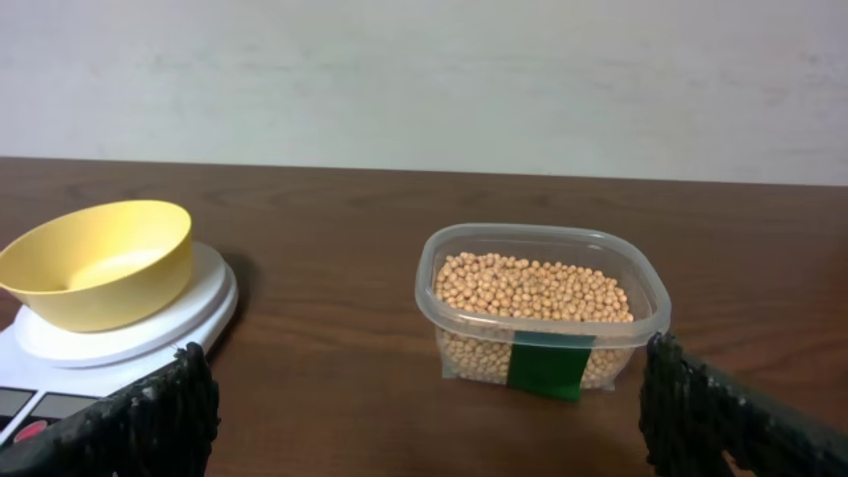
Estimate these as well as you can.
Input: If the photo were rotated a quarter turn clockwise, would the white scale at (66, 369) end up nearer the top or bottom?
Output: Top.
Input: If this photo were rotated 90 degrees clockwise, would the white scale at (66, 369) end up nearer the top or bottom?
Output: Top.
